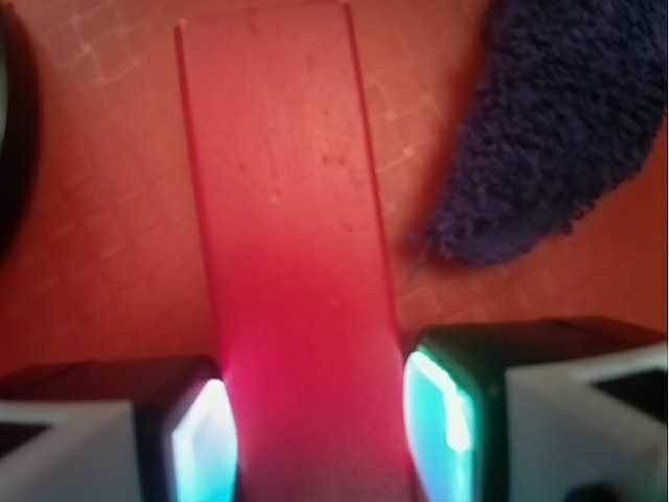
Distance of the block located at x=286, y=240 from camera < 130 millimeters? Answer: yep
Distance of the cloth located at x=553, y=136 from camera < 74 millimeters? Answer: yep
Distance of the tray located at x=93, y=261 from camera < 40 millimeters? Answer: nope
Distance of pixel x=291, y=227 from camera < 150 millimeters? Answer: yep
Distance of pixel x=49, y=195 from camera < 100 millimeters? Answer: yep
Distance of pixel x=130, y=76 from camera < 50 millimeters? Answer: nope
